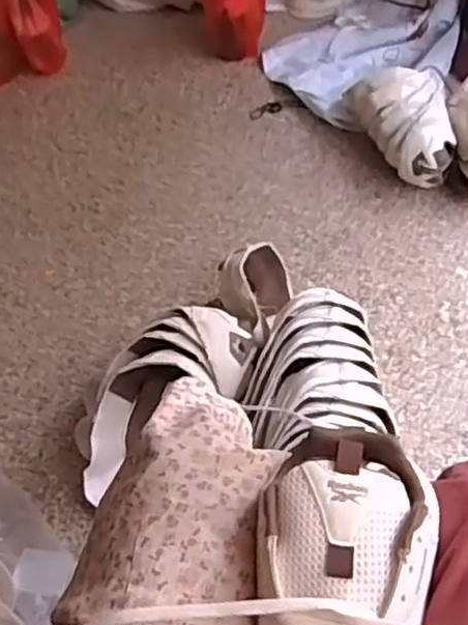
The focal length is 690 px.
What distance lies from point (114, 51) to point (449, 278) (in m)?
1.02

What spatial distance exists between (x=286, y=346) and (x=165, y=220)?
454 mm

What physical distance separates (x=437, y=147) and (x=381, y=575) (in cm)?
88.7

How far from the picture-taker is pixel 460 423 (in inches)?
36.18

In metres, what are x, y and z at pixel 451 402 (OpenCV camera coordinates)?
(0.305, 0.126, 0.942)

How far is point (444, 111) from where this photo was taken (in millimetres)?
1185

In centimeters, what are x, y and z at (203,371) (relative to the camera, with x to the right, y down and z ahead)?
(-4.0, 7.8, 90.6)

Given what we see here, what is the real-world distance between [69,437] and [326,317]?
406 mm

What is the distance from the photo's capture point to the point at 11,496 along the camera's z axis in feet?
3.09

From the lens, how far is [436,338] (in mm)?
1016

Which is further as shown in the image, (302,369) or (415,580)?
(302,369)

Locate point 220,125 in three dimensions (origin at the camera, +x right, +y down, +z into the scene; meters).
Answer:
(-0.027, -0.379, 1.431)

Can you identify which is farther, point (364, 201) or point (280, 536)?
point (364, 201)

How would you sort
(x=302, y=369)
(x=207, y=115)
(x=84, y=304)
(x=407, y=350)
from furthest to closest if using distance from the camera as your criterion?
(x=207, y=115) > (x=84, y=304) > (x=407, y=350) > (x=302, y=369)

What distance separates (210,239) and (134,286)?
6.21 inches

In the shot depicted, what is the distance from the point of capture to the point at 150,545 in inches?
16.79

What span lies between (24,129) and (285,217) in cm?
63.9

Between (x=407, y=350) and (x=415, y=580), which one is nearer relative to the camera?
(x=415, y=580)

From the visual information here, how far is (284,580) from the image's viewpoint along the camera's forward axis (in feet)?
1.29

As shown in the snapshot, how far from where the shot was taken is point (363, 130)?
132.2cm

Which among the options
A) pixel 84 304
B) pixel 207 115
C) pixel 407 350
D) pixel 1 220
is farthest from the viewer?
pixel 207 115

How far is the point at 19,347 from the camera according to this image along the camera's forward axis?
3.663ft

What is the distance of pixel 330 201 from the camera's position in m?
1.24
